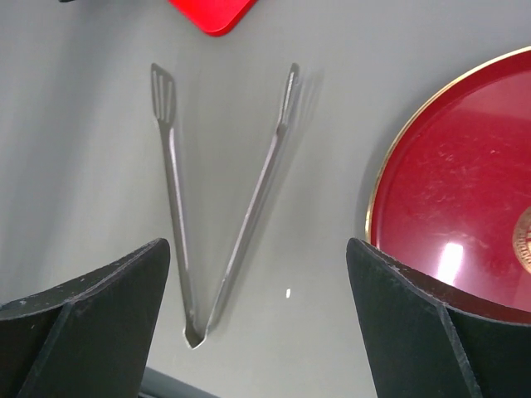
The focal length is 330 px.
Question: To end up at the red lid @ 214,16, should the round plate @ 449,213 be nudged left or right?
[A] left
[B] right
Answer: [A] left

Question: Toward the round plate @ 449,213, does the red lid @ 214,16 need to move up or down in the image?
[A] down
[B] up
Answer: [A] down

